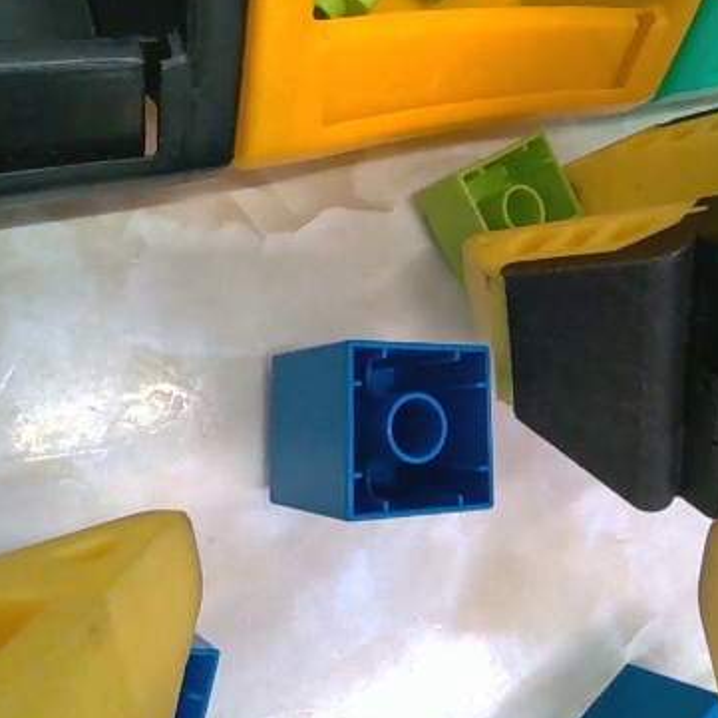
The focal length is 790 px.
> Moving the stray lime brick located at 522,187 away from the photo's centre by pushing: which side is the pusher on, right or left?
left
> If the stray lime brick located at 522,187 drifted to the right in the image and the blue lego located at 380,422 didn't move, would the two get closer horizontally?
no
> Is the horizontal gap from the blue brick located at 207,661 to the right edge bigger than half the image width?
yes
> Looking through the back of a transparency of this image, is the blue lego located at 380,422 on the right or left of the blue brick located at 207,661?
left
> If this photo were flipped upside down, would the blue brick located at 207,661 appear below the blue lego located at 380,422?
no
